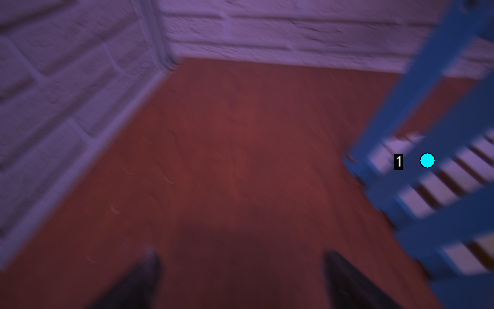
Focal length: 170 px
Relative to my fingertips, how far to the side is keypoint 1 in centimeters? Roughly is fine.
right: 13
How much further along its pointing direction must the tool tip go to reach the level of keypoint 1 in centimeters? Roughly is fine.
5
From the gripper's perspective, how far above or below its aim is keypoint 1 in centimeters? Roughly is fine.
up: 3
